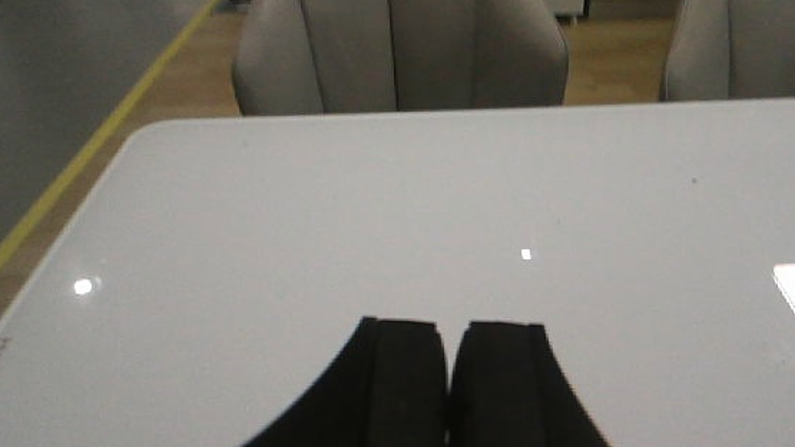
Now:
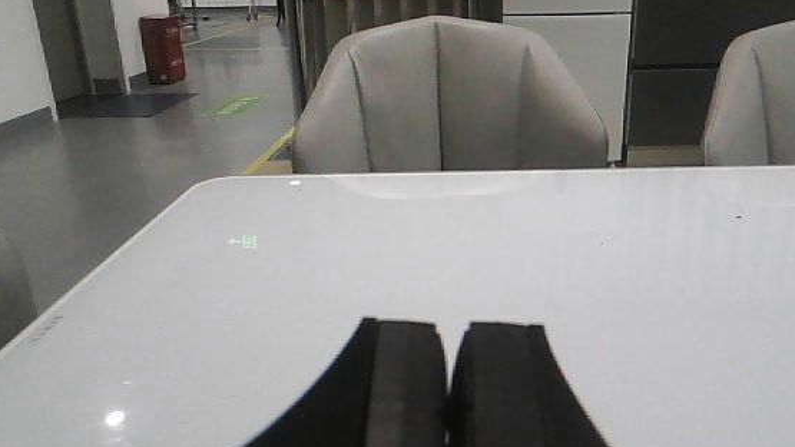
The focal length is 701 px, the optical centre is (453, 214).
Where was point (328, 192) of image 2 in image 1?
[275, 142]
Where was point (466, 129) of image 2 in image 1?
[419, 39]
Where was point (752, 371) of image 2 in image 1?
[692, 394]
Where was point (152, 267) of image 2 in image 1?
[95, 259]
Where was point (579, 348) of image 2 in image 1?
hidden
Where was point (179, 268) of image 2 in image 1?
[124, 260]
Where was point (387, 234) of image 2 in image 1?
[339, 206]
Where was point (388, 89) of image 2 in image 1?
out of view
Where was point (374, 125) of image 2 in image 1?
[320, 38]
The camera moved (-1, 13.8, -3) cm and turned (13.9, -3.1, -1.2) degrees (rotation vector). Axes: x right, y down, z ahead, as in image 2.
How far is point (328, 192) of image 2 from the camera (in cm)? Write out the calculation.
Same point in image 1: (275, 142)
Lens distortion: small
With the camera's turn undone = (275, 142) rotated by (-13.9, 3.1, 1.2) degrees = (314, 310)
Parallax in y = 310 - 192 = 118 px
Pixels from centre = 310 - 214 = 96 px
Depth = (focal length * move down - pixels from centre * move ahead) / parallax = (701 * 13.8 - 96 * (-3)) / 118 = (9673.8 - (-288)) / 118 = 9961.8 / 118 = 84.4 cm
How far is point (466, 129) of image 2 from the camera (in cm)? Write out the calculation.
Same point in image 1: (419, 39)
Lens distortion: small
With the camera's turn undone = (419, 39) rotated by (-13.9, 3.1, 1.2) degrees = (459, 212)
Parallax in y = 212 - 129 = 83 px
Pixels from centre = 212 - 214 = -2 px
Depth = (focal length * move down - pixels from centre * move ahead) / parallax = (701 * 13.8 - (-2) * (-3)) / 83 = (9673.8 - 6) / 83 = 9667.8 / 83 = 116.5 cm
